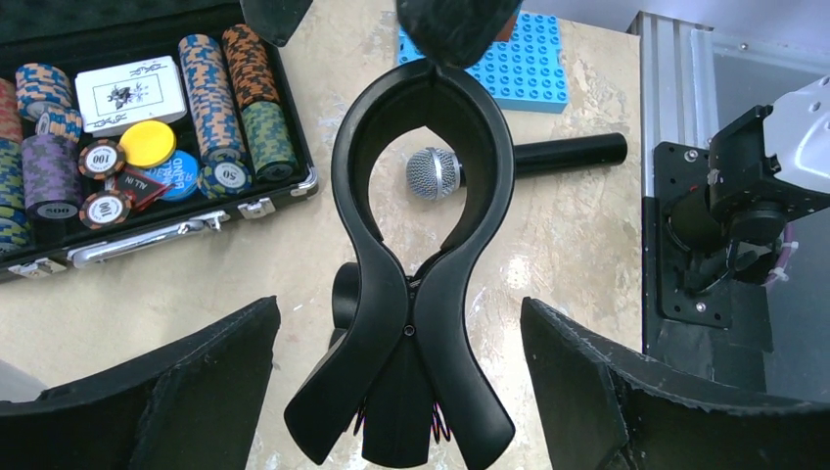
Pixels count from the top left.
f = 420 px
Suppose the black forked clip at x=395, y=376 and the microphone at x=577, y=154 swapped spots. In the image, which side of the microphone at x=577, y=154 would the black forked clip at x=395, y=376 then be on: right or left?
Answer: right
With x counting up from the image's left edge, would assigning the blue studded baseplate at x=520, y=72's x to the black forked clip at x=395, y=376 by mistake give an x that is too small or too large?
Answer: too large
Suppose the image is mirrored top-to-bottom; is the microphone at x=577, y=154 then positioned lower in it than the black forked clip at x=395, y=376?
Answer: yes
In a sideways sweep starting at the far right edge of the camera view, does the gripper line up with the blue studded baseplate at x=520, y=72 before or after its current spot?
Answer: before
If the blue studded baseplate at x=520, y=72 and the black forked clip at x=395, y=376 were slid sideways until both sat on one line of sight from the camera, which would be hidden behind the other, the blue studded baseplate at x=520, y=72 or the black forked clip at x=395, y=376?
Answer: the blue studded baseplate
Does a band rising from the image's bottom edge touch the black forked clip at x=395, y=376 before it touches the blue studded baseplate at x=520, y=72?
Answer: yes
